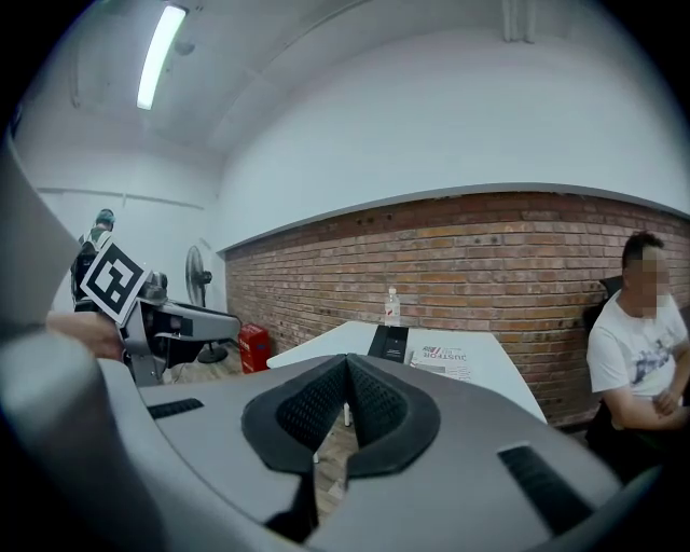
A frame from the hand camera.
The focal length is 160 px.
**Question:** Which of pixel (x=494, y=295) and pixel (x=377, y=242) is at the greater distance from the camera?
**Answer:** pixel (x=377, y=242)

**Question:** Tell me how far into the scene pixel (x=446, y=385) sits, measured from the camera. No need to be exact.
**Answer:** 6 cm

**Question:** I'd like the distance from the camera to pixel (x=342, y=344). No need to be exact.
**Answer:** 68 cm

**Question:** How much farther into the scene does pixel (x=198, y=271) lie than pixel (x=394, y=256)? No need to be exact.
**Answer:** 75 cm

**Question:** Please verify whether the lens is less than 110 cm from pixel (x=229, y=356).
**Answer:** no

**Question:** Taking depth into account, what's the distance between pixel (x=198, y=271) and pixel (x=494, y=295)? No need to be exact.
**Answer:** 276 cm

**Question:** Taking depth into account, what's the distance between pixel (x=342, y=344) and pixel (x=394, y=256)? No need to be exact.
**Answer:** 54 cm

